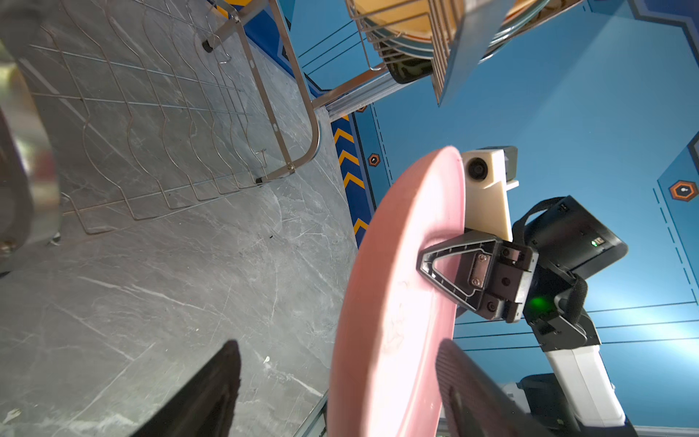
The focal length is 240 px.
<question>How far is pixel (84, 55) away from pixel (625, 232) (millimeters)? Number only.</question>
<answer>1055</answer>
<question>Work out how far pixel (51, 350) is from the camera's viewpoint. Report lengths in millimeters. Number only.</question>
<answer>193</answer>
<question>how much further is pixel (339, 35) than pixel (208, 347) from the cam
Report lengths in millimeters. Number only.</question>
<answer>331</answer>
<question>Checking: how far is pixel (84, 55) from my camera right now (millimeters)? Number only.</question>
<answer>258</answer>
